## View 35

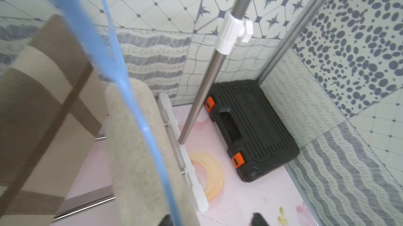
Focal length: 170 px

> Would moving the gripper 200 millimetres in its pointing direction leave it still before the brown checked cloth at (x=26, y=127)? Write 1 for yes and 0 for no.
0
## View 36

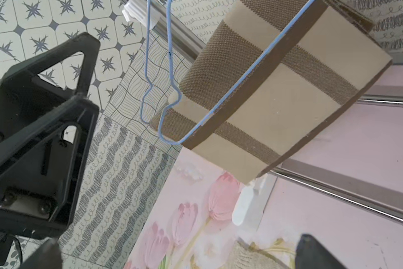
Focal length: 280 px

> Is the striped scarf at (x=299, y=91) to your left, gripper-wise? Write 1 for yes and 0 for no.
0
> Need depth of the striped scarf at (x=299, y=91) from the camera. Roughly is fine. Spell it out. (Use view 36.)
Four hundred two millimetres
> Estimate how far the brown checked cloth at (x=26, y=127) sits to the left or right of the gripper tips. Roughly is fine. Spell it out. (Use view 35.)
Two hundred thirty millimetres left
